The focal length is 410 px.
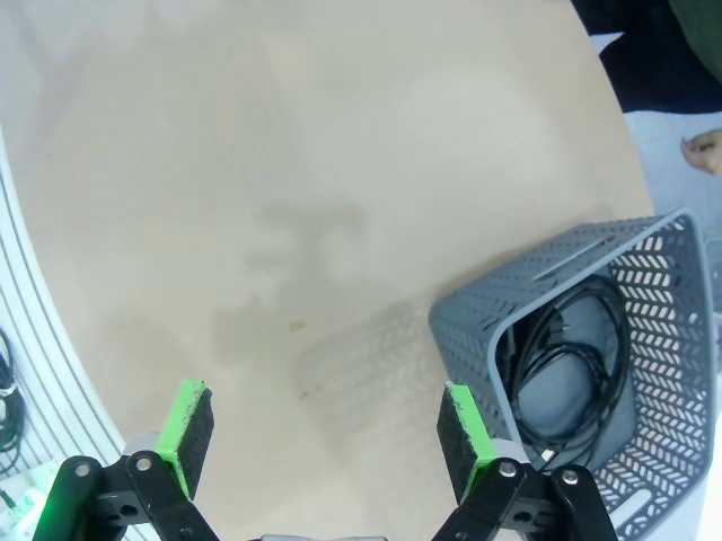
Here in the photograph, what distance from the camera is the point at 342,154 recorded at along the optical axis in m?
0.32

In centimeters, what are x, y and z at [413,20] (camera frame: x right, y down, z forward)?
(4.7, -23.1, 31.4)

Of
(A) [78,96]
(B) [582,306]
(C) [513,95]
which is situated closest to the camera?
(A) [78,96]

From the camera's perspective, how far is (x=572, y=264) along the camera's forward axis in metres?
0.25

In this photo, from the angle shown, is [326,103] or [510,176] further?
[510,176]

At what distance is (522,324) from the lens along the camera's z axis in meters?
0.33

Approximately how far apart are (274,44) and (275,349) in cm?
25.2

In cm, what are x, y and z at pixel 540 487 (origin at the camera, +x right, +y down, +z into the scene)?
(4.3, 5.0, 8.3)

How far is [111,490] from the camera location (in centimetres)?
7.5

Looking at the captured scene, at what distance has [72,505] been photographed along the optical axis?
2.48 inches

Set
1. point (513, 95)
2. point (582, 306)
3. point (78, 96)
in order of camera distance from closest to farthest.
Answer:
point (78, 96), point (513, 95), point (582, 306)

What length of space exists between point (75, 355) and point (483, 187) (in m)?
0.38

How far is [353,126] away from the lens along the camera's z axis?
31.5 cm

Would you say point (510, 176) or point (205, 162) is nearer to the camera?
point (205, 162)

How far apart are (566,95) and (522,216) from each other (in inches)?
5.60

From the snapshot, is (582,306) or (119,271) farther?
(582,306)

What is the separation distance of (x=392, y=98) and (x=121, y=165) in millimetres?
230

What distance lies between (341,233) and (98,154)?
0.707 ft

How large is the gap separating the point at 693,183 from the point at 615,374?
1.80m

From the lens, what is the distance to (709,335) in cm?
26.4

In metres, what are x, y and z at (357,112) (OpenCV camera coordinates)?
(-0.003, -0.136, 0.314)

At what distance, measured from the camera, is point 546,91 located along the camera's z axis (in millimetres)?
343

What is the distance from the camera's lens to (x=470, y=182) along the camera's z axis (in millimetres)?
337
